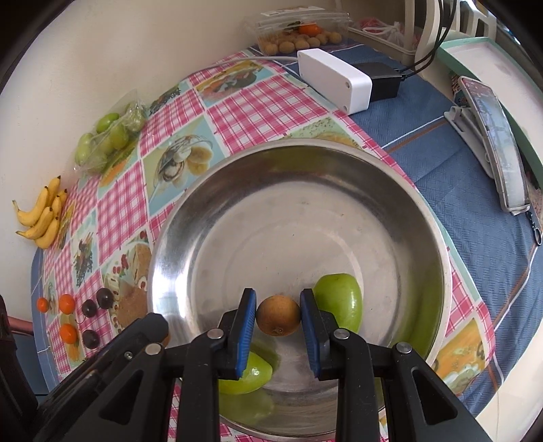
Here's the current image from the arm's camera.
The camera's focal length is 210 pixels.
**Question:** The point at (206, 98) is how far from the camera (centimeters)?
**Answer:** 26.0cm

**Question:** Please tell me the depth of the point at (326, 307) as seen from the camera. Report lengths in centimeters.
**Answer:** 11.9cm

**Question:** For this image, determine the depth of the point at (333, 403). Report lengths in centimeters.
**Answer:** 11.7cm

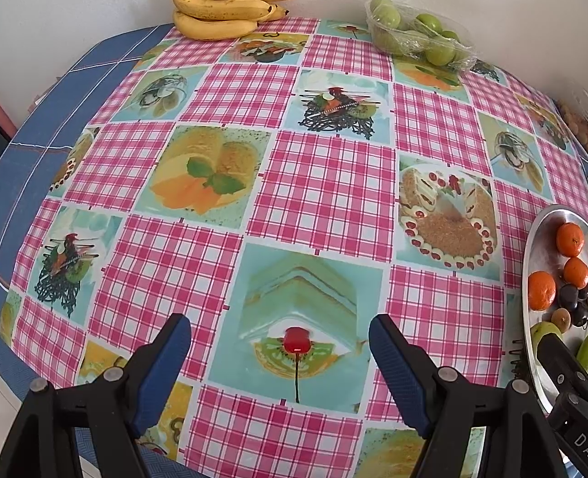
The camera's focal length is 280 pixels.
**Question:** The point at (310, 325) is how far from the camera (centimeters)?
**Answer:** 20.0cm

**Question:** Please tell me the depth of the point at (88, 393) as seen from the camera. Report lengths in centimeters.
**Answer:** 5.5cm

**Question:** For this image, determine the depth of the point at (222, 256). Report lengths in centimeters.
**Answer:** 22.4cm

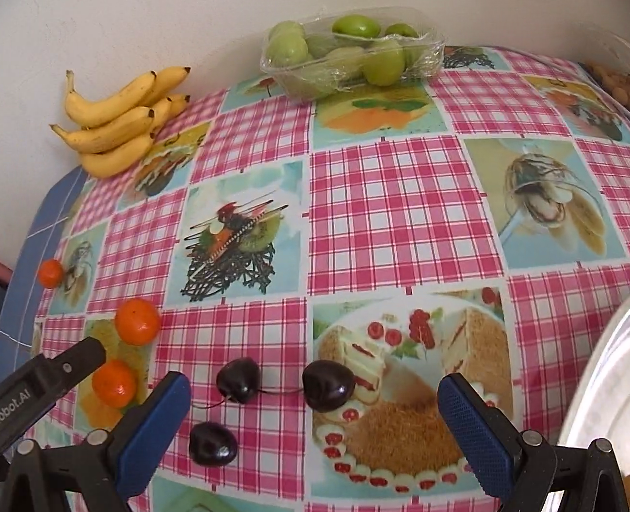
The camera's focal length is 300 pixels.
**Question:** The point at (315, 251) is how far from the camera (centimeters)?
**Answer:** 19.8cm

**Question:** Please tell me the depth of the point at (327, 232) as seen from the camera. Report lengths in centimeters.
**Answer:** 20.2cm

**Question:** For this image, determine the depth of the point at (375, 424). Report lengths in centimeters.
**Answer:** 13.7cm

